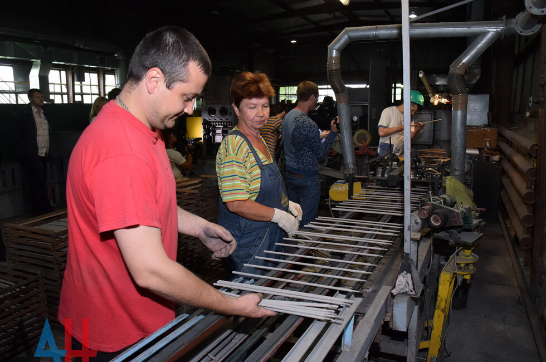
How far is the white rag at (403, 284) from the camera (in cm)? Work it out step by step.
Opposite edges: (403, 271), (403, 293)
Real size ~ 9.8 cm
Apparent size = 293 - 271 = 22 px
Focal length ~ 390 px
Distance from the camera = focal length * real size / apparent size = 390 * 9.8 / 22 = 173.7 cm
